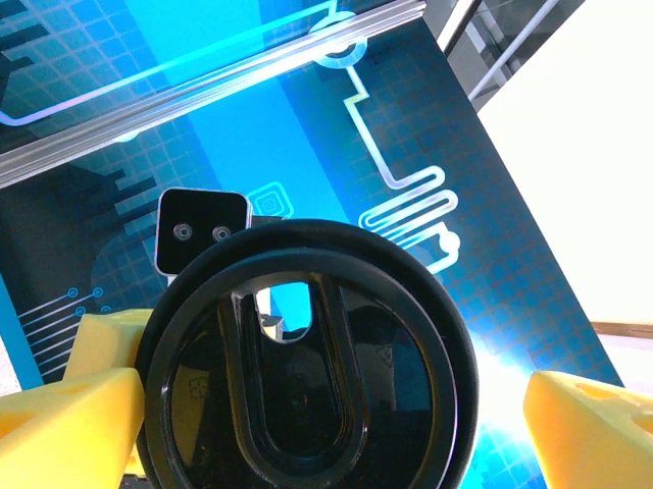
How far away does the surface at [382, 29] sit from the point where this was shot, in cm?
Its depth is about 81.5cm.
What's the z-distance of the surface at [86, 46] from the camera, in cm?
It's about 57.1cm away.
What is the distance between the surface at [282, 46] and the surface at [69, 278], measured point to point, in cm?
Estimated: 58.6cm.
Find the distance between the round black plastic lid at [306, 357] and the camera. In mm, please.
Roughly 94mm.
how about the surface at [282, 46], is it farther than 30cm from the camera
yes
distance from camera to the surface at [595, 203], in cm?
131.6cm from the camera.
